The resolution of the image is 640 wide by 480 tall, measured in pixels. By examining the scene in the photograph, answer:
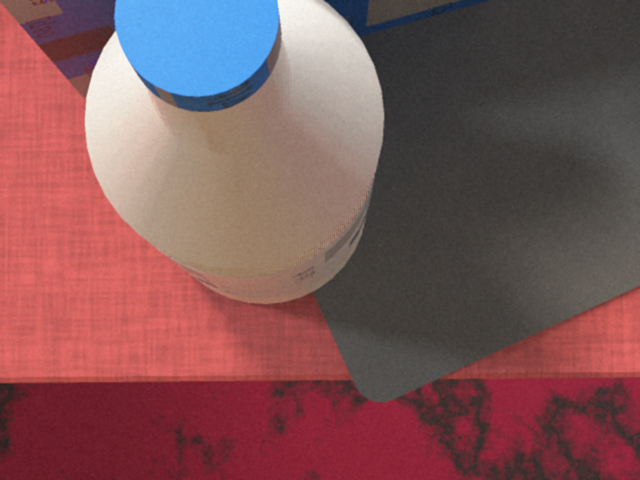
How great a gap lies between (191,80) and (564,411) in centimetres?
116.9

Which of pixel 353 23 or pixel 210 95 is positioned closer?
pixel 210 95

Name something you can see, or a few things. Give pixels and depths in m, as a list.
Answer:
- bottle (238, 138): 0.342 m

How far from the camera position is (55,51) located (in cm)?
49.2

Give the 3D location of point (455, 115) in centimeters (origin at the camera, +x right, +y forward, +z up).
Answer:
(5.0, 59.3, 4.6)

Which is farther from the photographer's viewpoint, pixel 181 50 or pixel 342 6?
pixel 342 6

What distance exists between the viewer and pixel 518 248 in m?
0.59

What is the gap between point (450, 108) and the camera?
594 millimetres

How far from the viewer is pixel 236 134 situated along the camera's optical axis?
337 mm

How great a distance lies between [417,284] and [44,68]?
161mm

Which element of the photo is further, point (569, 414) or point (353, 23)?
point (569, 414)

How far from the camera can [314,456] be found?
1.42m

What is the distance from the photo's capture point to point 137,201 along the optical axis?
1.281 feet

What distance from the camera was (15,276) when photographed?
59.1 centimetres

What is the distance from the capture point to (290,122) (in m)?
0.36

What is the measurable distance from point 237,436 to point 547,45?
875 millimetres

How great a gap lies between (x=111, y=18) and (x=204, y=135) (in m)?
0.15

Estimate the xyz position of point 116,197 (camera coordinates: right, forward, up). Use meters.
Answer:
(-0.051, 0.399, 0.011)
